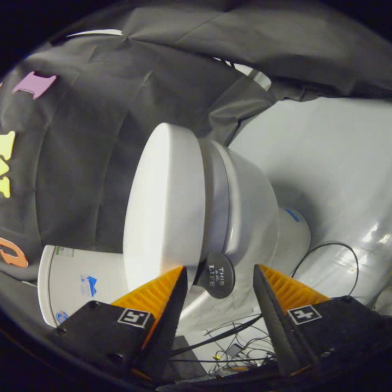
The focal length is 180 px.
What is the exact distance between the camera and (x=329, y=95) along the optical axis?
42.8 centimetres

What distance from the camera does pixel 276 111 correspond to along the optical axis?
2.393ft

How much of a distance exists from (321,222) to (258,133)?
61.2 centimetres

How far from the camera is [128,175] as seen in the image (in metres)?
0.942

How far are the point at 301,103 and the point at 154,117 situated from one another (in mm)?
743

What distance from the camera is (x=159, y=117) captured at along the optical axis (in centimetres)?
84.0

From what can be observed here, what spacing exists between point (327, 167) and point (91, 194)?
1.114 metres

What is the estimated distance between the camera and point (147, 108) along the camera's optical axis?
31.09 inches

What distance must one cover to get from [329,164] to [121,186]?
1007 mm

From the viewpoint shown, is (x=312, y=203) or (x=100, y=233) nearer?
(x=312, y=203)

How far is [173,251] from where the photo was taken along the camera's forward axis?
150 millimetres

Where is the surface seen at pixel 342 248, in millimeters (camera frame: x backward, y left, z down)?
(-337, -399, 170)

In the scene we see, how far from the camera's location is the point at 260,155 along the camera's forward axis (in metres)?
0.754

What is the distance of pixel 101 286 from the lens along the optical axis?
382 mm

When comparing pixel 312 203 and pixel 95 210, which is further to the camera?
pixel 95 210

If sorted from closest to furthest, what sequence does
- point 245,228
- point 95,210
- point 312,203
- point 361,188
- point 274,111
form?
point 245,228 < point 361,188 < point 312,203 < point 274,111 < point 95,210

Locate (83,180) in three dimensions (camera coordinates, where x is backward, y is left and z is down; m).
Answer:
(-0.813, 0.629, -0.095)
